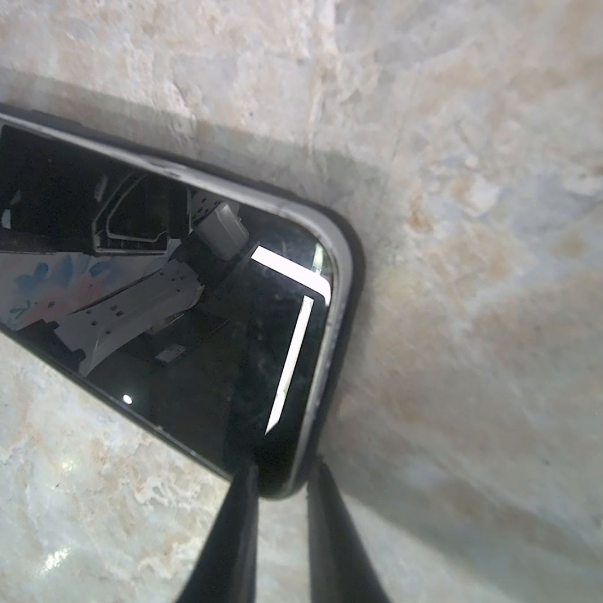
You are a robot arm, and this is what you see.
**Is the phone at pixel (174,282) left or right of the robot hand?**
left

**Would the phone remain out ahead of the end effector after it moves 1cm forward? Yes or no?**
yes

**How far above or below the gripper's pointing line is the phone in the wrist camera image?**
up 4.2cm

